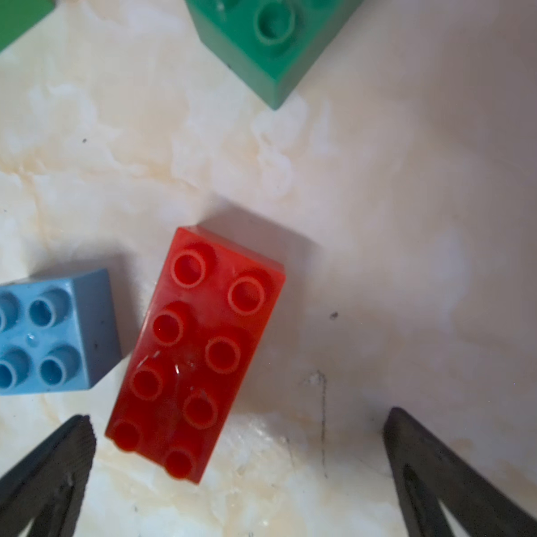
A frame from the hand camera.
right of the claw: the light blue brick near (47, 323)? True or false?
false
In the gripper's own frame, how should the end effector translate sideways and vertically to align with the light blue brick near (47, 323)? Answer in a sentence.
In gripper coordinates, pointing the fingers straight at the light blue brick near (47, 323) calls for a shift of 56 millimeters left and 34 millimeters up.
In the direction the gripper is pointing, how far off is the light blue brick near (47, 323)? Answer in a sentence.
The light blue brick near (47, 323) lies ahead of the gripper tips, along the gripper axis, by 7 millimeters.
